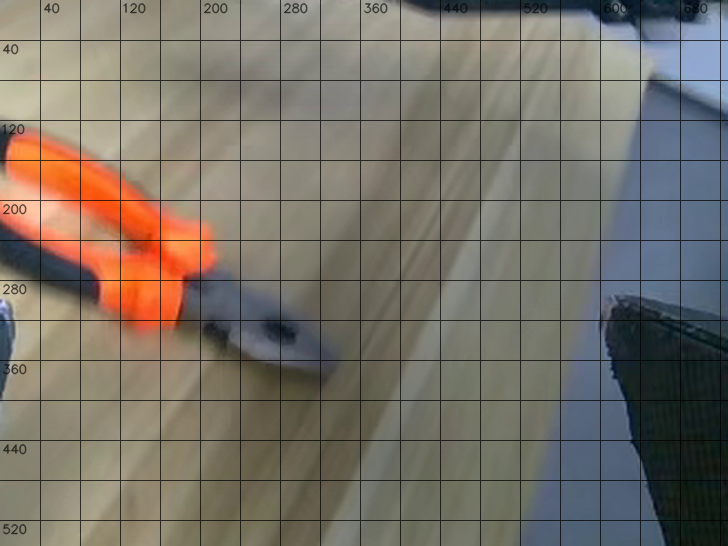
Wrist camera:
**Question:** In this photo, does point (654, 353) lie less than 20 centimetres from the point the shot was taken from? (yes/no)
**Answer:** yes

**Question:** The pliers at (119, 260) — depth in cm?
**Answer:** 27

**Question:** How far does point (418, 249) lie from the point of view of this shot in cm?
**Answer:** 35

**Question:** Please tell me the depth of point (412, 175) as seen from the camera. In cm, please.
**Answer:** 38

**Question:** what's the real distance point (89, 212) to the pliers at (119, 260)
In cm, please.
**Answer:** 4

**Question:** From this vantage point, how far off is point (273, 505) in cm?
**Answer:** 26

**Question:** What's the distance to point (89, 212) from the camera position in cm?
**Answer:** 30

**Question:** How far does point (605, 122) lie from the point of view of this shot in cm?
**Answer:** 46

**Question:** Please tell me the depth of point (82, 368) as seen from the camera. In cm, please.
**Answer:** 26

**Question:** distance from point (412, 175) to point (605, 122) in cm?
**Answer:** 13

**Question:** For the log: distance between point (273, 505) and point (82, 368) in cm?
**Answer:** 7

